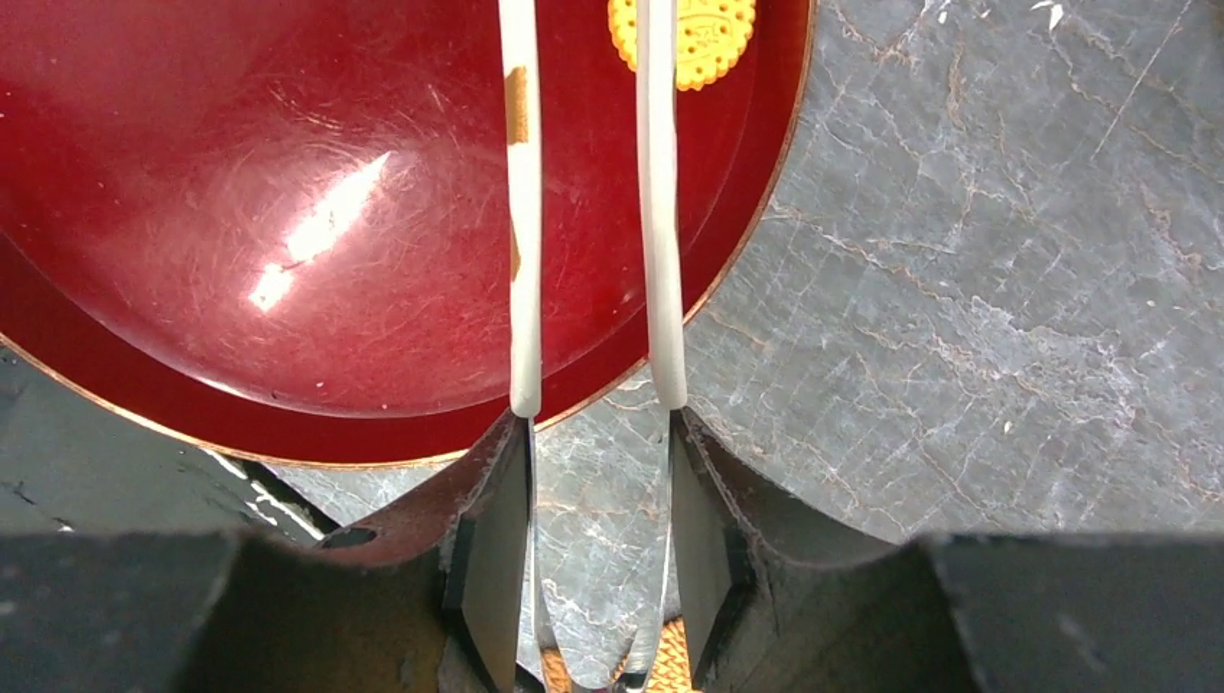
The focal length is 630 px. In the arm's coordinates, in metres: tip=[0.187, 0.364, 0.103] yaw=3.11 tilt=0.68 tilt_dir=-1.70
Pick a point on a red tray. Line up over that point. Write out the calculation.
Red tray: at (257, 223)
Going straight down, the gripper lands at: (587, 345)
Offset right in the picture ~ -0.117 m
Offset up in the picture ~ 0.045 m
Picture right, in the arm's axes = (cos(yaw), sin(yaw)) = (cos(3.11), sin(3.11)) = (-1.000, 0.032)
Picture up, in the arm's axes = (-sin(yaw), cos(yaw)) = (-0.032, -1.000)
Move = offset right * picture right + offset up * picture up = -0.117 * (-1.000, 0.032) + 0.045 * (-0.032, -1.000) = (0.116, -0.049) m
New position = tip + move = (0.187, 0.364) + (0.116, -0.049) = (0.303, 0.315) m
Distance to move = sqrt(0.116**2 + (-0.049)**2) = 0.126 m
Lined up already (within 0.02 m)? 0.126 >= 0.02, so no
